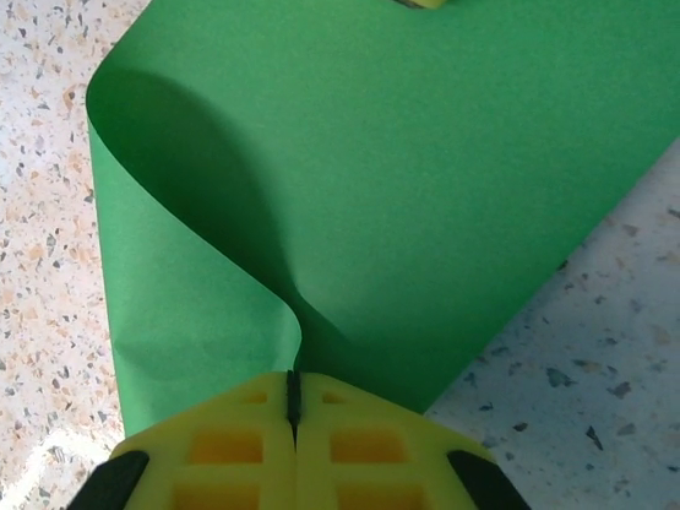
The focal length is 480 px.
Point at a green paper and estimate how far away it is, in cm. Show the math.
Location: (349, 163)
Opposite edges: (95, 182), (646, 169)
Span in the image = √((646 − 95)² + (182 − 169)²) = 551 px
Physical span ≈ 10.9 cm
Depth = focal length × physical span ÷ span in the image = 480 × 10.9 ÷ 551 = 9.5 cm
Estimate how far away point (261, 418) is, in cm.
7.2
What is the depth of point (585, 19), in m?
0.077
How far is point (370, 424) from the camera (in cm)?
7.0
